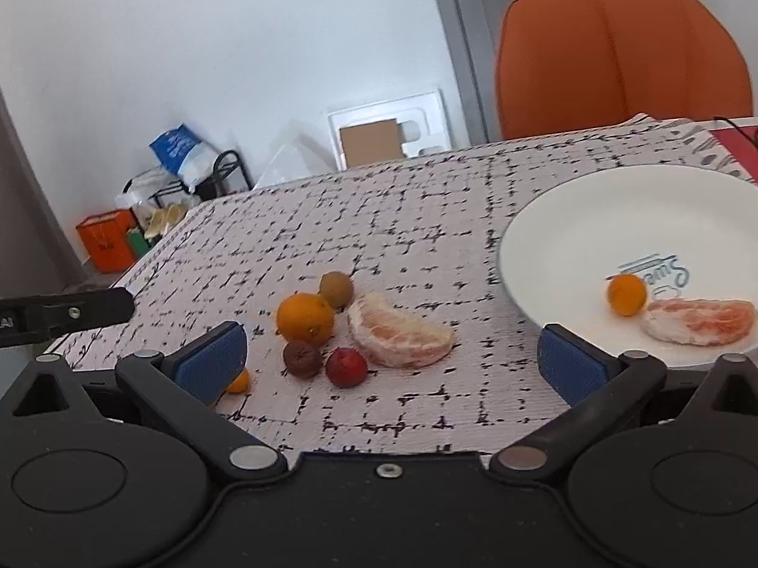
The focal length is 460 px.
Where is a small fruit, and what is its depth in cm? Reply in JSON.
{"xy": [347, 368], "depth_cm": 26.2}
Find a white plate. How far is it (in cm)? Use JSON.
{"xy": [698, 233], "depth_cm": 27.3}
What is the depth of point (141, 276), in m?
0.488
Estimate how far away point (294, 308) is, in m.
0.299
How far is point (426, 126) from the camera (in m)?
1.788
